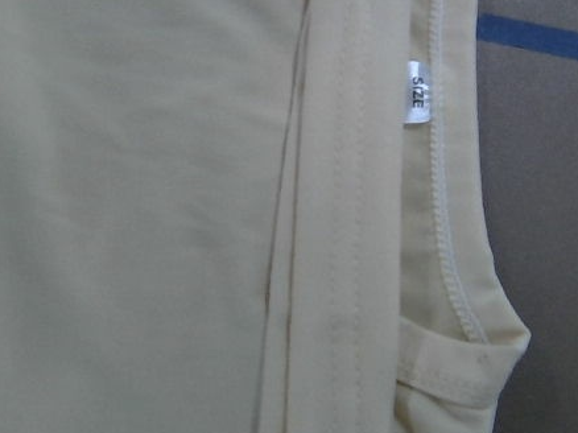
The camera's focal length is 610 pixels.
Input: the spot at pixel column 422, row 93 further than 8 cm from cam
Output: Yes.
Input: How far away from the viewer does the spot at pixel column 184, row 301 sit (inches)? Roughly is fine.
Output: 7 in.
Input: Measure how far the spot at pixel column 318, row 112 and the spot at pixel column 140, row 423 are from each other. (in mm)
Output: 105 mm.
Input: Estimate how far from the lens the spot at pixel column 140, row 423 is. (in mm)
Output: 177 mm.
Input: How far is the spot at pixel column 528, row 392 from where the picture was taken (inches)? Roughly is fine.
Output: 7 in.
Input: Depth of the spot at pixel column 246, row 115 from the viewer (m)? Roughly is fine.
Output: 0.19 m.
